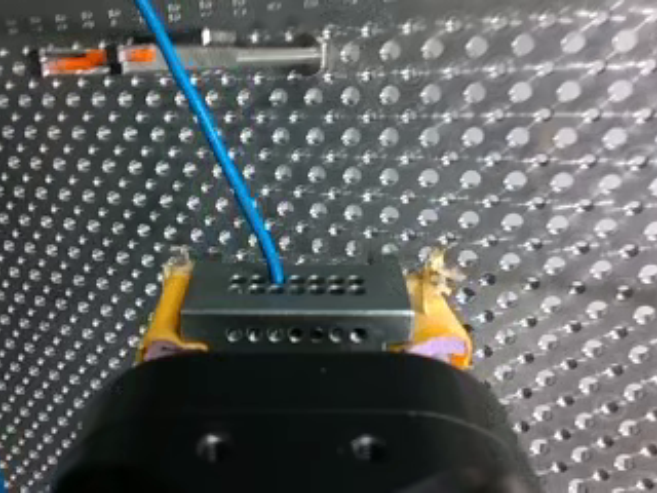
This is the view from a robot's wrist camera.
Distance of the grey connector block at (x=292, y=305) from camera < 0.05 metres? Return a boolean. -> False
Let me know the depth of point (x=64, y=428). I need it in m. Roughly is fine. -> 0.47 metres.
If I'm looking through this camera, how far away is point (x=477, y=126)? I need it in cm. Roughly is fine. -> 30 centimetres.
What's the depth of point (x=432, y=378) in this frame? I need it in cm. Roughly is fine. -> 8 centimetres.
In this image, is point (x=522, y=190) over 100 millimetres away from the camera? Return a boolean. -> True
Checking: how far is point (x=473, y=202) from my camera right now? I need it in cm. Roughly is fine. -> 31 centimetres.
